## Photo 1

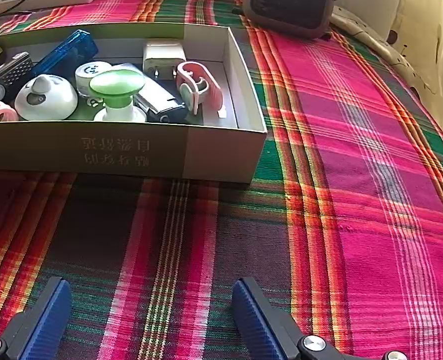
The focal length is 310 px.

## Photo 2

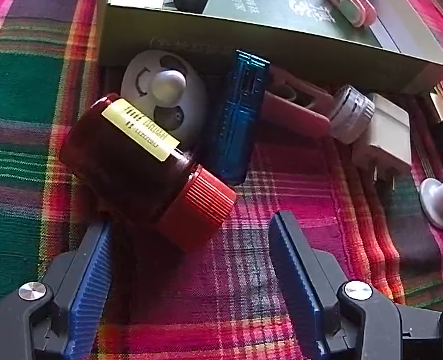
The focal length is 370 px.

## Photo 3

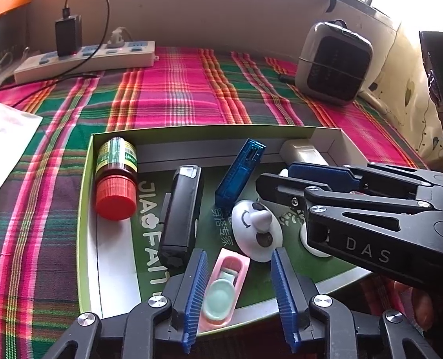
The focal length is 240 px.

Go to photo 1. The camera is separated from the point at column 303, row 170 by 185 millimeters.
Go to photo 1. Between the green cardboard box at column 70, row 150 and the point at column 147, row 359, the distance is 105 millimeters.
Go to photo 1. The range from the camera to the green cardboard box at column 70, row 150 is 139 millimeters.
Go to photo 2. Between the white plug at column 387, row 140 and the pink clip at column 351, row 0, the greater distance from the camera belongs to the pink clip.
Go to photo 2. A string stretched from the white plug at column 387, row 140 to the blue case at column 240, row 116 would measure 89 millimeters.
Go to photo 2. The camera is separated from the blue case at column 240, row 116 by 138 millimeters.
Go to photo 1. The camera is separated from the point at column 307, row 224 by 157 millimeters.
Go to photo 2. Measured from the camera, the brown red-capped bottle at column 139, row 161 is 111 millimeters away.
